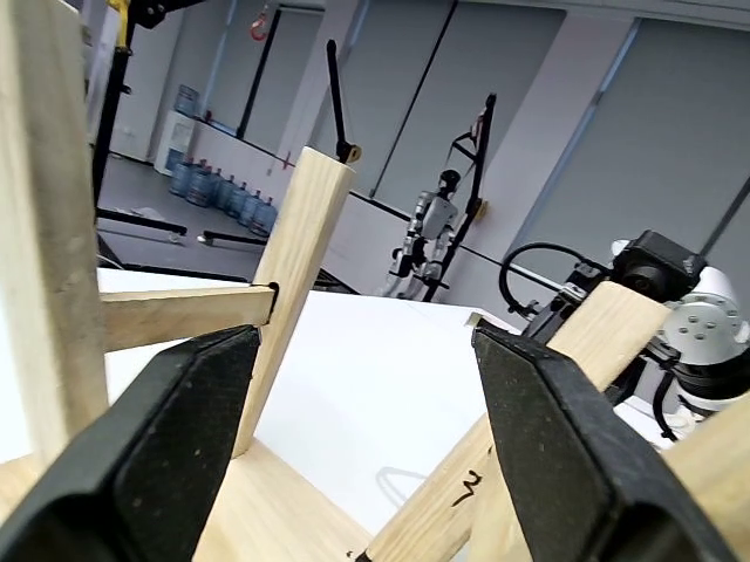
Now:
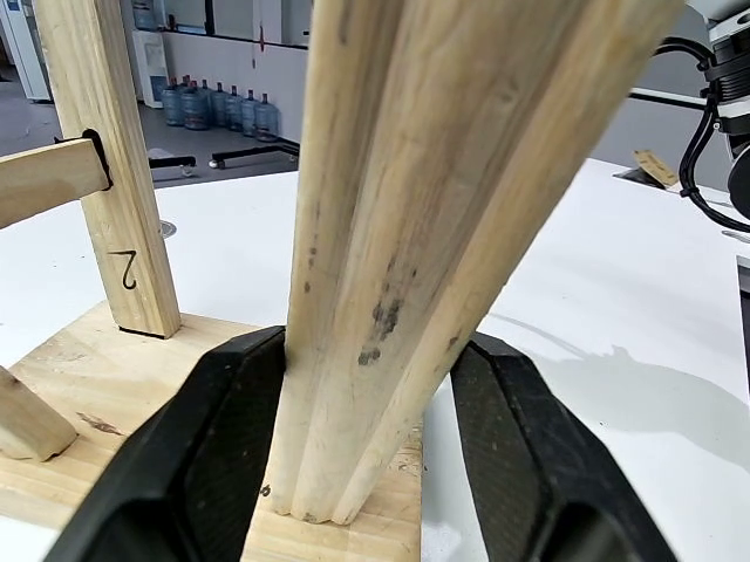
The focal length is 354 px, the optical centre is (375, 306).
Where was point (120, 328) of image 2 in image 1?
hidden
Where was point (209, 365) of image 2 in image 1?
on the gripper
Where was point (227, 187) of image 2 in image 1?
hidden
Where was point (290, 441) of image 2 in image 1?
out of view
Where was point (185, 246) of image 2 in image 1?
hidden
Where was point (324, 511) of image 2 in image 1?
out of view
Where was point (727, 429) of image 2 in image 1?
out of view
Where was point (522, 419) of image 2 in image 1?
on the gripper
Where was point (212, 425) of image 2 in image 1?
on the gripper
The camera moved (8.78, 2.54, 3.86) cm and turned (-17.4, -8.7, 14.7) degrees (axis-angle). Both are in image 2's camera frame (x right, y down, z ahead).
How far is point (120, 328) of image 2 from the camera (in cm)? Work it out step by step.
In image 1: hidden, so can't triangulate
Depth by eye ≈ 24.9 cm
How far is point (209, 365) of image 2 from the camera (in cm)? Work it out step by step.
In image 1: it moves with the camera, so can't triangulate
Depth by eye ≈ 7.0 cm
